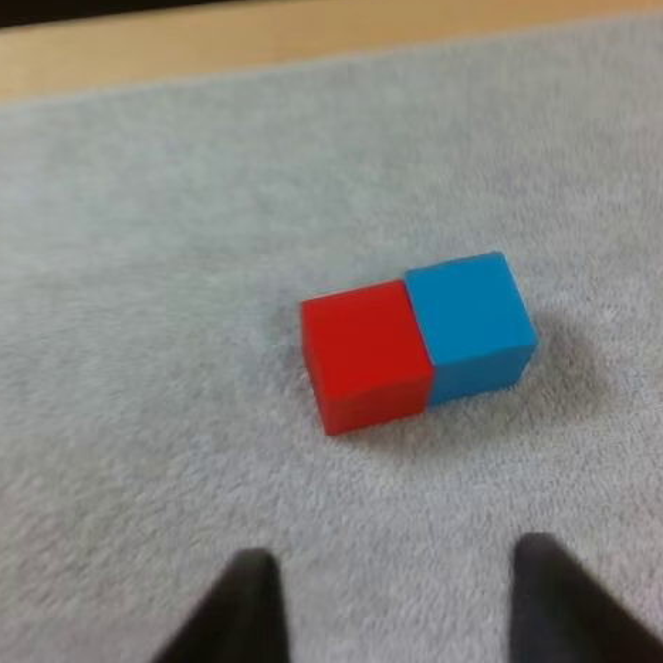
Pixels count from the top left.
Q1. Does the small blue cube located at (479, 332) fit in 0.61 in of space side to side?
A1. No.

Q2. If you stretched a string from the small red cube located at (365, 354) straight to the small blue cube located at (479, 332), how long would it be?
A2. 1.5 in.

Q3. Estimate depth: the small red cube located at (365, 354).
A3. 10.9 in.

